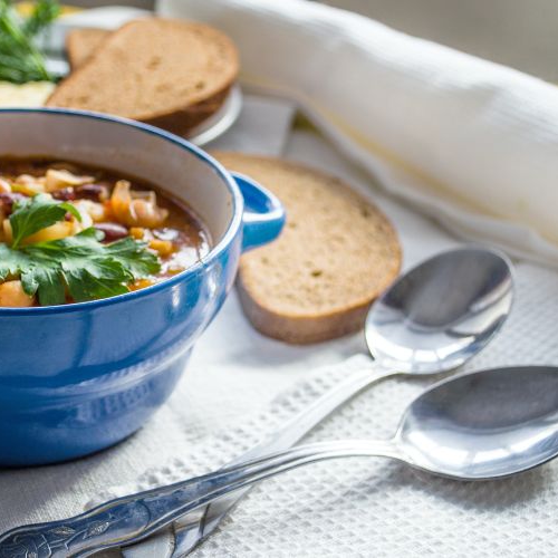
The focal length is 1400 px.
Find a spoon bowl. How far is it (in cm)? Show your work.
Position in the image: (441, 311)
Edges: (374, 357), (510, 265)
Apparent span = √((510 - 374)² + (357 - 265)²) = 164 px
Actual span ≈ 5.6 cm
Distance = focal length · actual span / apparent span = 1400 · 5.6 / 164 = 47.8 cm
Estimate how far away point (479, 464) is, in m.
0.405
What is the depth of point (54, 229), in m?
0.407
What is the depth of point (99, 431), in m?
0.401
